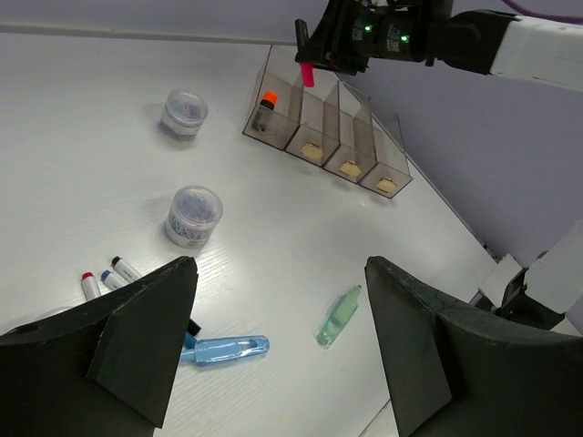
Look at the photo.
**Distance of the spot at (230, 255) from camera < 30 inches? (yes/no)**
yes

**Distance of the spot at (47, 176) from camera < 8 inches? (yes/no)**
no

**Distance of the spot at (301, 67) from camera < 10 inches? (yes/no)**
no

**Distance of the spot at (62, 124) from camera < 9 inches? (yes/no)**
no

**Distance of the spot at (48, 390) from camera < 1 inch? (yes/no)**
no

